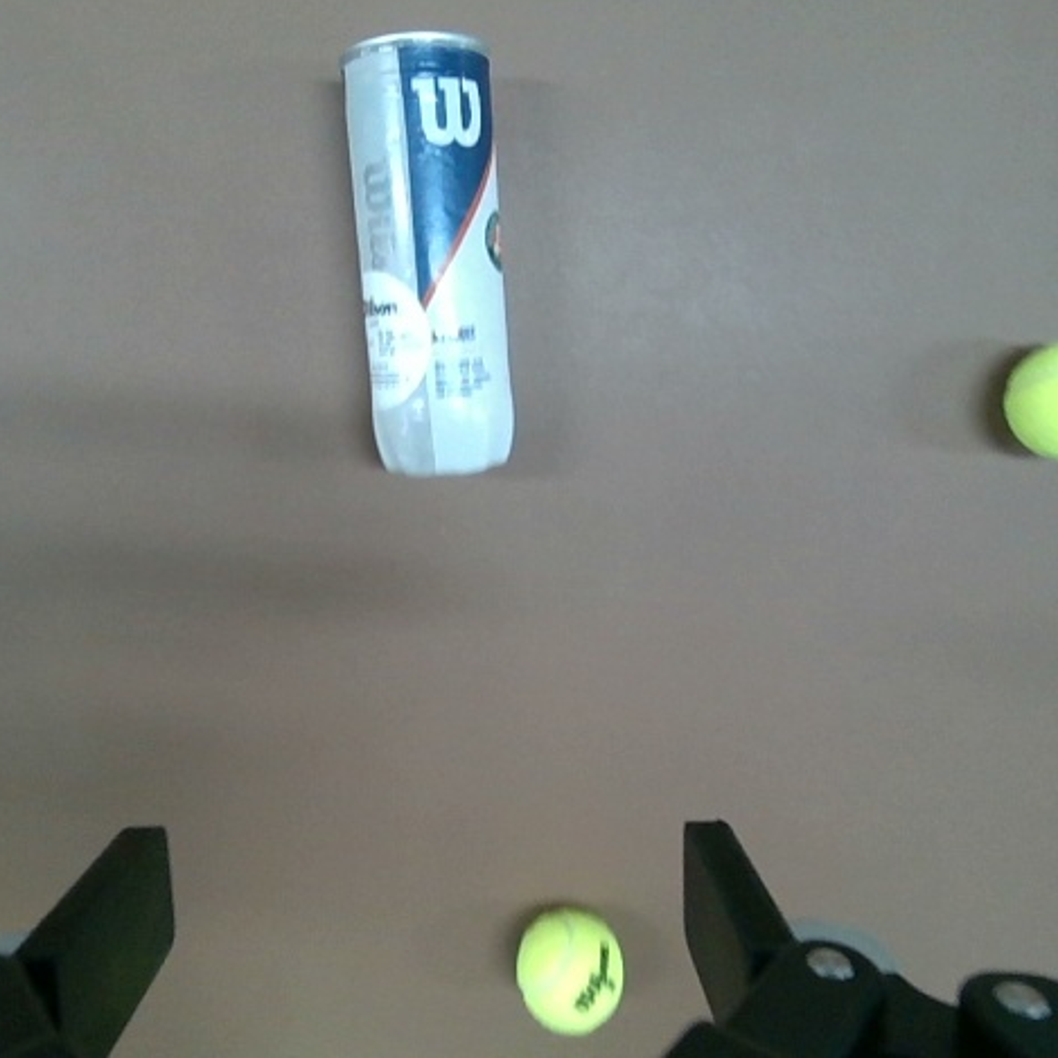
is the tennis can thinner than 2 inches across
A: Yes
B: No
B: No
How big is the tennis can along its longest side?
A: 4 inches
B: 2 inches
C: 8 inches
C: 8 inches
